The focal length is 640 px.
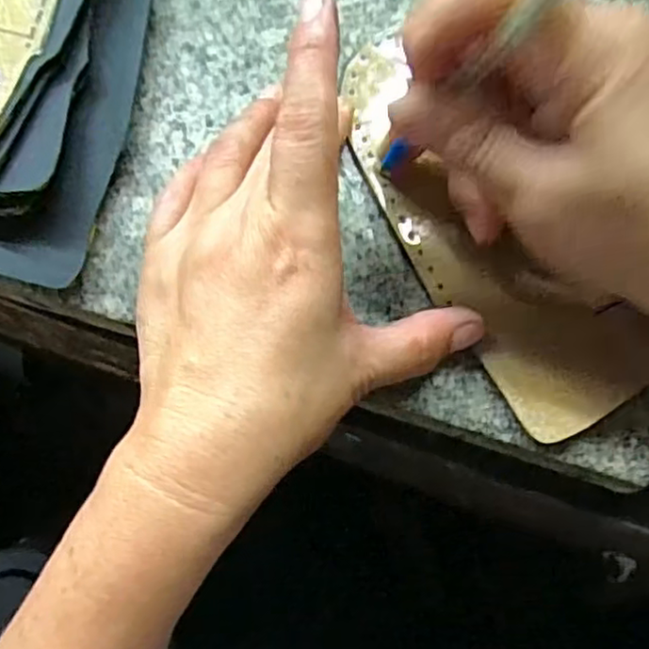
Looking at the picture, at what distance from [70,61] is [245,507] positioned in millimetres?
184

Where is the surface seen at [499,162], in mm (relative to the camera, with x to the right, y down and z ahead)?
(50, -43, 220)

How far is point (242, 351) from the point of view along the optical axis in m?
0.206

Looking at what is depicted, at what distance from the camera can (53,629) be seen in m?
0.187

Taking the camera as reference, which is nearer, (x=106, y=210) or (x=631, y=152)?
(x=631, y=152)

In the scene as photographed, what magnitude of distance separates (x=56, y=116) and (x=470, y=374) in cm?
18.3

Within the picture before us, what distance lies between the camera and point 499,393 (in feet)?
0.823

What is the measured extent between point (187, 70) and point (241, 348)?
138 millimetres

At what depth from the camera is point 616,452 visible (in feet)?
0.816

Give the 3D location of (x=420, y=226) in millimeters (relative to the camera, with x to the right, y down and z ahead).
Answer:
(34, -32, 268)

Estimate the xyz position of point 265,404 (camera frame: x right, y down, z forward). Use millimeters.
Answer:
(-20, 27, 200)

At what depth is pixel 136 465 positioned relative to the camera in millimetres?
197

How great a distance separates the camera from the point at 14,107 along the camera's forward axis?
253 mm

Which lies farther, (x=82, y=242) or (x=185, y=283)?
(x=82, y=242)

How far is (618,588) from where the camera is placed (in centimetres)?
42.5

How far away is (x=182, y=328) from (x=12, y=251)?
8.2 cm

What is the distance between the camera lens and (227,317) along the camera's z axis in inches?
8.31

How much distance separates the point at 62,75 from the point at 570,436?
0.232m

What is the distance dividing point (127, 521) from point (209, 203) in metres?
0.113

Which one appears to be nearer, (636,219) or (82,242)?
(636,219)

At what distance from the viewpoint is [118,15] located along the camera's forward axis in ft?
0.921
